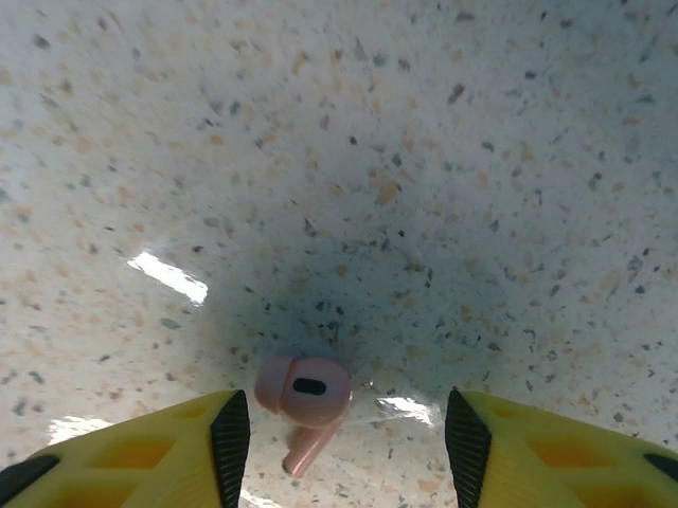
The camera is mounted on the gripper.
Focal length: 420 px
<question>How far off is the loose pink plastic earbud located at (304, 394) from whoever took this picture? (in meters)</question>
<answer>Roughly 0.088 m from the viewpoint.</answer>
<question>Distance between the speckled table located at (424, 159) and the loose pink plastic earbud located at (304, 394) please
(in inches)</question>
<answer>Approximately 2.2 in.</answer>
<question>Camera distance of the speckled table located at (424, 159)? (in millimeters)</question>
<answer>Its depth is about 88 mm.</answer>
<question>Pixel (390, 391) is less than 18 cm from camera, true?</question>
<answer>Yes</answer>
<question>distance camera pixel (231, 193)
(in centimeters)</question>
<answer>About 9.0 cm.</answer>
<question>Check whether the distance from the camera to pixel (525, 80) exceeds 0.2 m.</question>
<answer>No</answer>
